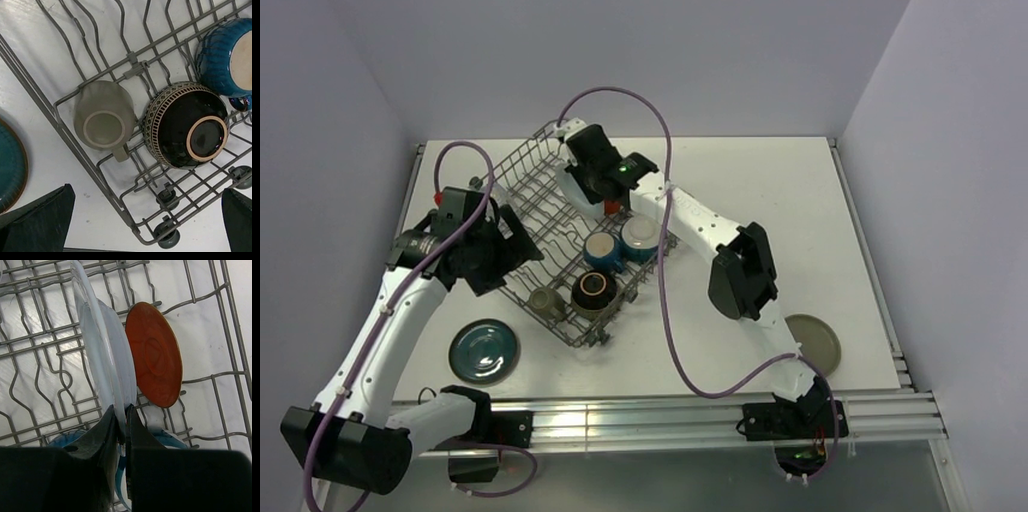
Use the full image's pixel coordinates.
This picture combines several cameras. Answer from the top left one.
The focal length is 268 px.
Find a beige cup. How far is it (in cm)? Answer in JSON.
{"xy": [103, 121], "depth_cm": 25.4}
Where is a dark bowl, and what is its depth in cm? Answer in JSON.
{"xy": [186, 131], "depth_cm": 28.8}
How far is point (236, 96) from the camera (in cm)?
30.4
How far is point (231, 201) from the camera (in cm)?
13.0
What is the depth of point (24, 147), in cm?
29.0
